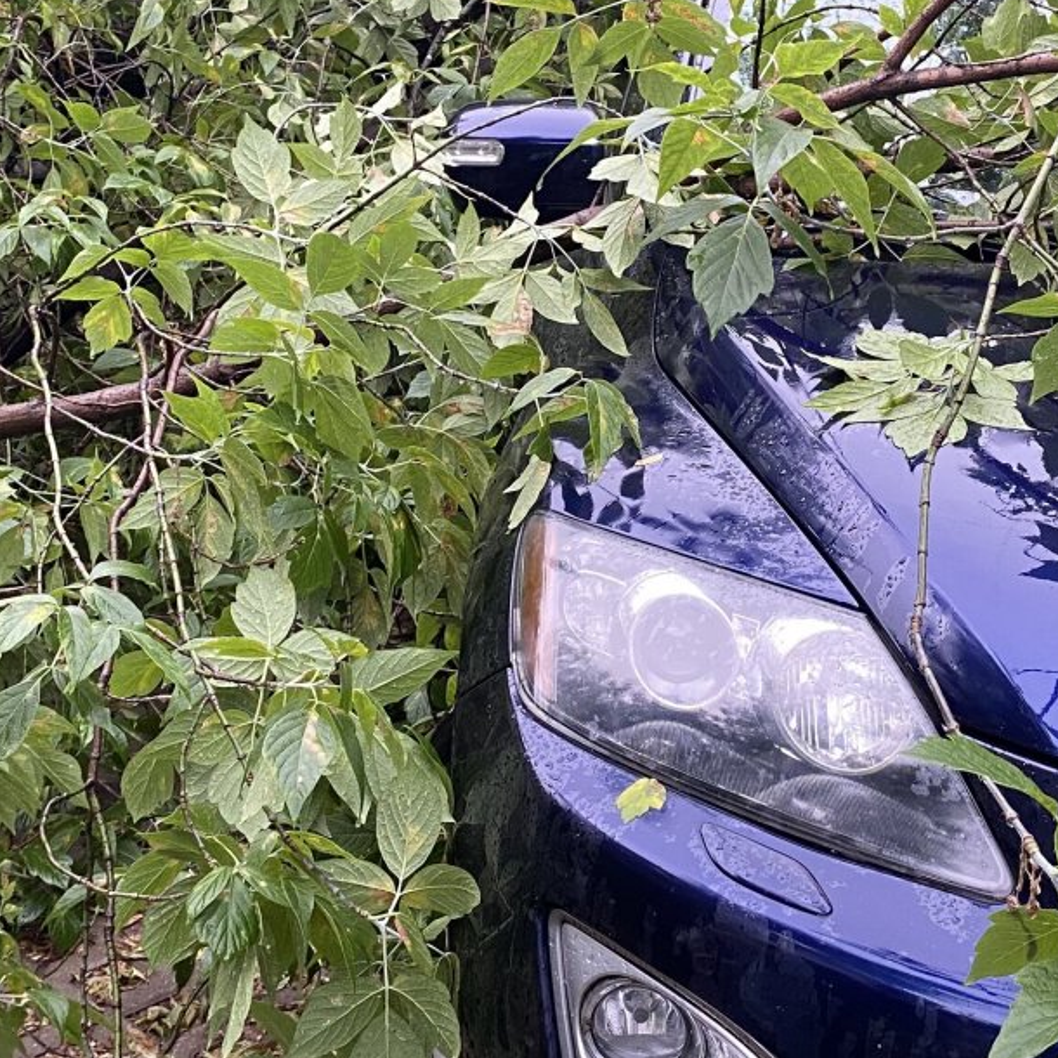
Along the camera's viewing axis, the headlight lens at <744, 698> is 1.40 meters out.
